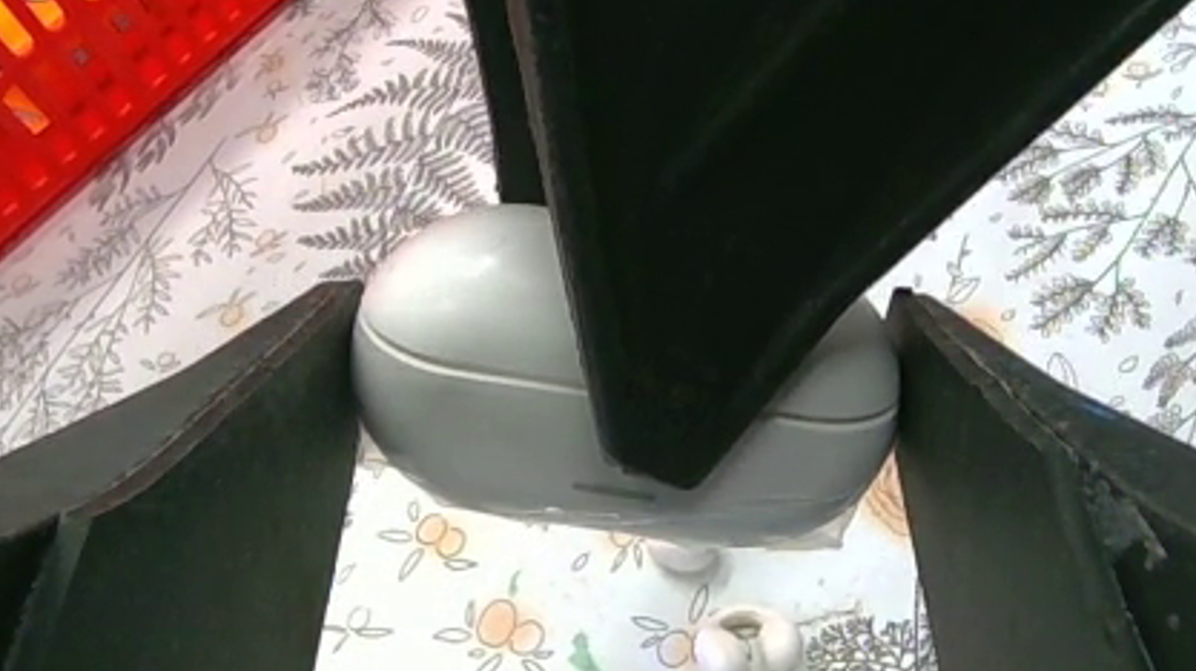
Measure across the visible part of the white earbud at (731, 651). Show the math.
True span ≈ 2.7 cm
Edge pixels: (697, 667), (792, 625)
Span in pixels = sqrt((792 - 697)^2 + (667 - 625)^2) = 104 px
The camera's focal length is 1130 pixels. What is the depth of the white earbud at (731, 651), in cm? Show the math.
Distance = focal length * true span / span in pixels = 1130 * 2.7 / 104 = 29.3 cm
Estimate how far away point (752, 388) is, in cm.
11.7
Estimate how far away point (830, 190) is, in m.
0.108
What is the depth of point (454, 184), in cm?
42.2
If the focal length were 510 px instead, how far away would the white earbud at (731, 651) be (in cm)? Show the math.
Distance = focal length * true span / span in pixels = 510 * 2.7 / 104 = 13.2 cm
